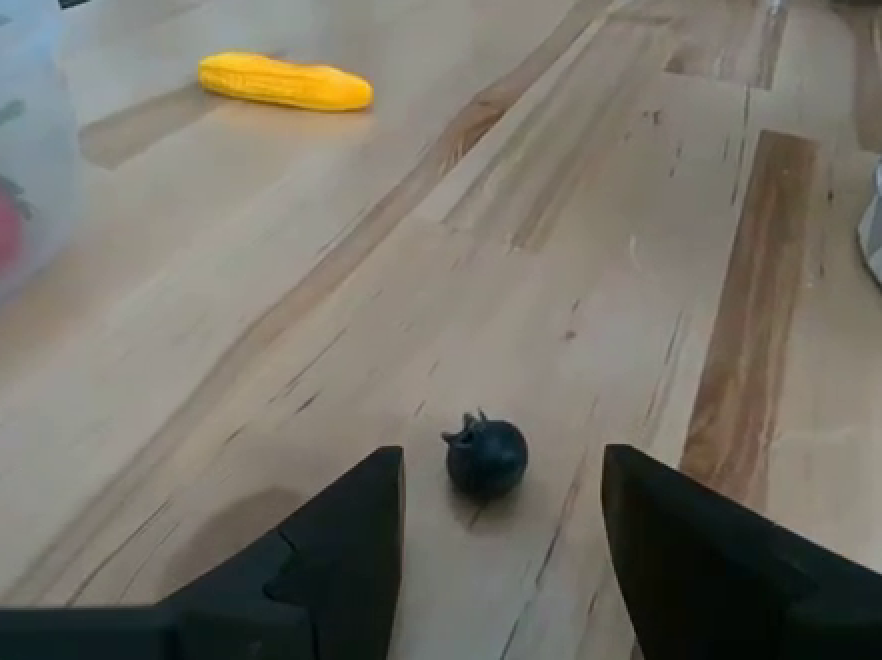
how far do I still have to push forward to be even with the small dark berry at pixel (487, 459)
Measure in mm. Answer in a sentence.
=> Measured along the approach axis, the fingertips are short of the small dark berry at pixel (487, 459) by 5mm.
